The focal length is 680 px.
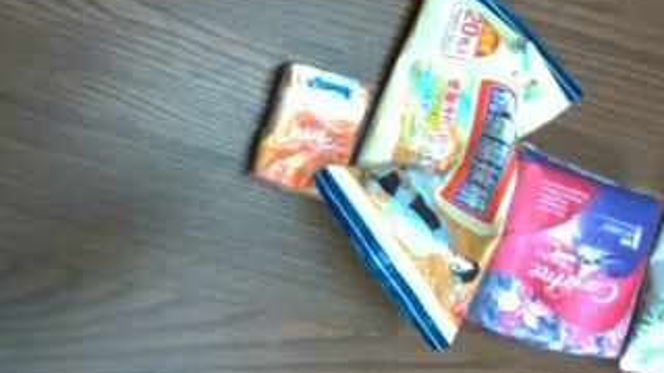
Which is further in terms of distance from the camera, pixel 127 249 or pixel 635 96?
pixel 635 96

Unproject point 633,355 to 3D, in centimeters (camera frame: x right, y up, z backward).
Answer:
(23.7, -13.2, -50.6)

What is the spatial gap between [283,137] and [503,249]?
15.7cm

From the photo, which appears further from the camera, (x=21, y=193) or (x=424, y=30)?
(x=424, y=30)

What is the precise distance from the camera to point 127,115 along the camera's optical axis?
15.87 inches

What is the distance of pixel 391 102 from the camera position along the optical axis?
0.433 meters

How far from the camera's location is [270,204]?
434mm

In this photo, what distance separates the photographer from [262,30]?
42.3 centimetres

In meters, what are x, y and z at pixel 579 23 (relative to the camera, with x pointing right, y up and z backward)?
(0.185, 0.122, -0.494)

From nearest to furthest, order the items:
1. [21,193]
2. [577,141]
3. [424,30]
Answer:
[21,193] → [424,30] → [577,141]

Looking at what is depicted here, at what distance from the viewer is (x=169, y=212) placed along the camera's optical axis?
1.360ft

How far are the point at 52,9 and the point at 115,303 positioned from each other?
6.73 inches

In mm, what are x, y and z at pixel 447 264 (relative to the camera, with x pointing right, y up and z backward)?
(69, -46, -396)

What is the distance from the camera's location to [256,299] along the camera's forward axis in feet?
1.430

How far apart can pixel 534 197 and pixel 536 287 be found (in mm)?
60

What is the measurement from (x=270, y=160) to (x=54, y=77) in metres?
0.127

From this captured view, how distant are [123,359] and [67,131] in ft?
0.457

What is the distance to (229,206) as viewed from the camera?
0.425 meters

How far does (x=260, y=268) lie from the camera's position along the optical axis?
1.427 ft

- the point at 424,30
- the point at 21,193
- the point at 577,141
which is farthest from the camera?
the point at 577,141

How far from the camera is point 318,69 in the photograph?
40.8 centimetres

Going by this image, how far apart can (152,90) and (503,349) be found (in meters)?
0.309

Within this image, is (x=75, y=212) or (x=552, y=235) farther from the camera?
(x=552, y=235)
